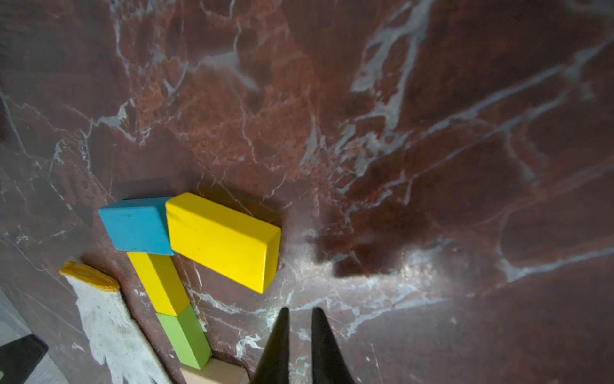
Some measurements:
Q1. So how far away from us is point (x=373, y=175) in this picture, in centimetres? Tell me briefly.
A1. The range from the camera to point (x=373, y=175) is 8.3 cm.

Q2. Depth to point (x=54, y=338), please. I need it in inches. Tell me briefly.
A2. From the lens, point (x=54, y=338) is about 15.0 in away.

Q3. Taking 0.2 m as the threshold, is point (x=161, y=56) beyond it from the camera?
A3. Nope

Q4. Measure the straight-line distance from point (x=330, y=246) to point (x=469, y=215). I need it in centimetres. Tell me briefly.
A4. The segment joining point (x=330, y=246) and point (x=469, y=215) has a length of 5.4 cm.

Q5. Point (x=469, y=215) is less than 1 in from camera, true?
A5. Nope

